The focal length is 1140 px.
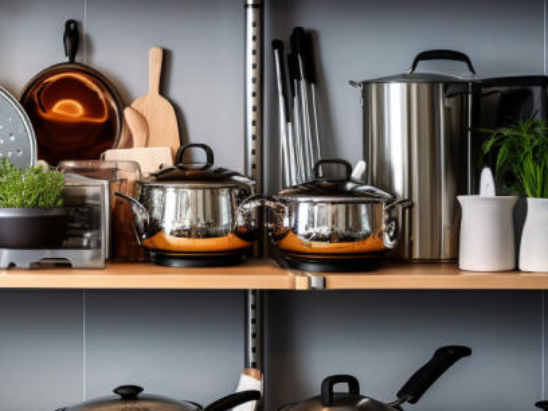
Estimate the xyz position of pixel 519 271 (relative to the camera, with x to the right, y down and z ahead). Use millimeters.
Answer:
(464, 127, 2245)

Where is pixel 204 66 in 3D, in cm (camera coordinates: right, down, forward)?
(-15, -31, 251)

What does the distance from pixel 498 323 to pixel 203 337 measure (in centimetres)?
65

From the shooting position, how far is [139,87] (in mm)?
2492

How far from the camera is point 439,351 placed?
2.25m

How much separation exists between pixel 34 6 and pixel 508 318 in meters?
1.25

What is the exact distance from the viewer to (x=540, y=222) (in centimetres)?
223

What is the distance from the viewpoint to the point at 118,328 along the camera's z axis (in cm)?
251

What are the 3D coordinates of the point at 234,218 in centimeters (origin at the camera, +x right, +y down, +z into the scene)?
(-8, 2, 221)

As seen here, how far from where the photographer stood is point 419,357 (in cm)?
257

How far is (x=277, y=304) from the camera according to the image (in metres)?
2.55

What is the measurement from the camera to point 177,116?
2.50m

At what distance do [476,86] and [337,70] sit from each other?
32 cm

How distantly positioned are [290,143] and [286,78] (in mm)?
140

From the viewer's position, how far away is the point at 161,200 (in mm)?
2187

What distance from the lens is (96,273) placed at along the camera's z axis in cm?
211

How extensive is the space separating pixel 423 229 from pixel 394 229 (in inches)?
6.8

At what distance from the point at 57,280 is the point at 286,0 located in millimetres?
846
